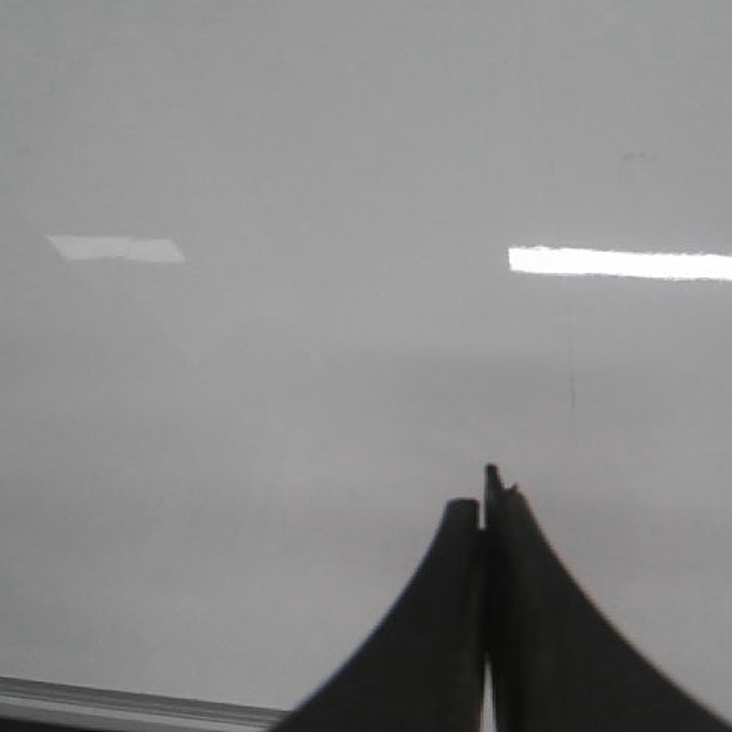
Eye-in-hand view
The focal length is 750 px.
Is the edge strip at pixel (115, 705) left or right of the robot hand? left
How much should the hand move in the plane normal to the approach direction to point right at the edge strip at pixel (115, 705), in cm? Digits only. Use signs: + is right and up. [-16.8, -20.2]
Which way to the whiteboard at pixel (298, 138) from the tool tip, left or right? left
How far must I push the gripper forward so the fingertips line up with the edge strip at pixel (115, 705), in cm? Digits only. 16.7
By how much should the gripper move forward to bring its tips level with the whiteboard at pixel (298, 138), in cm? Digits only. 23.2
